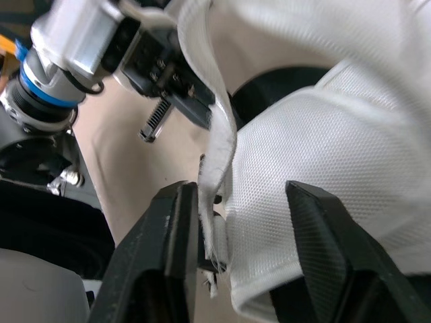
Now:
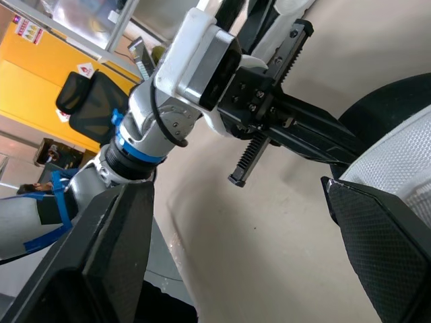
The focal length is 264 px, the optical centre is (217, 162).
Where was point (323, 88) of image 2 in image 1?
[240, 49]
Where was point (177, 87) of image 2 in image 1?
[64, 57]
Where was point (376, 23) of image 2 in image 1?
out of view
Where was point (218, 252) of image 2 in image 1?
[134, 195]
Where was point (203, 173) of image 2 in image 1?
[126, 114]
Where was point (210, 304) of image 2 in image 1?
hidden
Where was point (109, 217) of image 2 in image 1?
on the gripper
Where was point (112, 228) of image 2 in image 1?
on the gripper
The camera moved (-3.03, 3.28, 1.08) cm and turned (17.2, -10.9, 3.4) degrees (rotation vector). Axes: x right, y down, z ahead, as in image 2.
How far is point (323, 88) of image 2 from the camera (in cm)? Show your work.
Same point in image 1: (240, 49)
Lens distortion: small
Without the rotation = (240, 49) rotated by (-17.2, 10.9, -3.4) degrees = (284, 130)
Disparity in y = 130 − 88 = 42 px
Pixels from centre = 130 − 162 = -32 px
Depth = (focal length × move down − pixels from centre × move ahead) ÷ disparity = (264 × 3.28 − (-32) × 1.08) ÷ 42 = (865.92 − (-34.56)) ÷ 42 = 900.48 ÷ 42 = 21.4 cm
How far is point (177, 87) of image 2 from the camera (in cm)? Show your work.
Same point in image 1: (64, 57)
Lens distortion: small
Without the rotation = (64, 57) rotated by (-17.2, 10.9, -3.4) degrees = (129, 153)
Disparity in y = 153 − 87 = 66 px
Pixels from centre = 153 − 162 = -9 px
Depth = (focal length × move down − pixels from centre × move ahead) ÷ disparity = (264 × 3.28 − (-9) × 1.08) ÷ 66 = (865.92 − (-9.72)) ÷ 66 = 875.64 ÷ 66 = 13.3 cm
